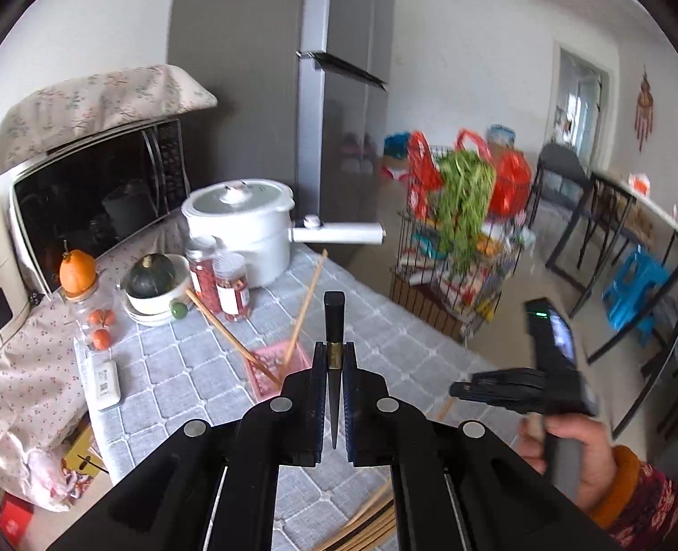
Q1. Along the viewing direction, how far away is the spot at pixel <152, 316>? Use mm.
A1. ~418 millimeters.

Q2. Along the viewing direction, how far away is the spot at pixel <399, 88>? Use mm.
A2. ~2269 millimeters.

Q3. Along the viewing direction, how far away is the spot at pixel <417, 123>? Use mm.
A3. ~2393 millimeters.

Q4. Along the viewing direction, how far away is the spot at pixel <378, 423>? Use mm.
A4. ~73 millimeters.

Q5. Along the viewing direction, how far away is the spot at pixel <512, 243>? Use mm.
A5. ~604 millimeters.

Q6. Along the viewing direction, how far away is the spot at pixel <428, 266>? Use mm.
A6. ~719 millimeters.

